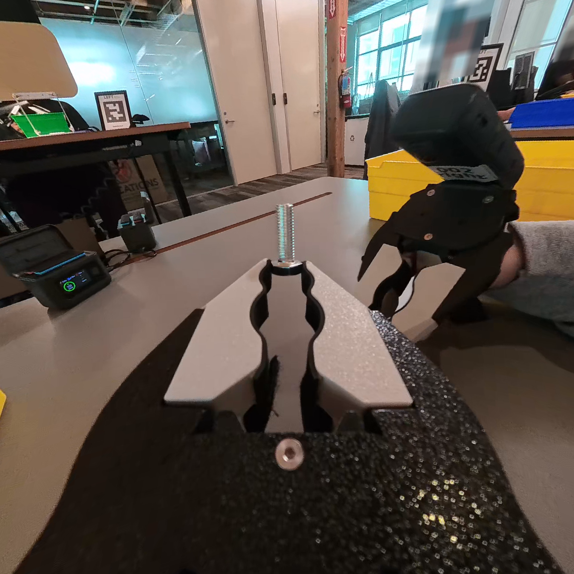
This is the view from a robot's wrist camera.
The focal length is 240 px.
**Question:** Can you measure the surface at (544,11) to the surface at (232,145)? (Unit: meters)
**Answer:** About 5.552 meters

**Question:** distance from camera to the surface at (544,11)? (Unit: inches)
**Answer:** About 154.8 inches

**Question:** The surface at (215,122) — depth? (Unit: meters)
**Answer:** About 3.622 meters

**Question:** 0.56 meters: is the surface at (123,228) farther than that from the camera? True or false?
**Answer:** False

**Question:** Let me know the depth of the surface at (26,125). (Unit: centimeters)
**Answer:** About 118.4 centimeters

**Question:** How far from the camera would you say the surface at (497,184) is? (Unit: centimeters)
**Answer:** About 16.5 centimeters

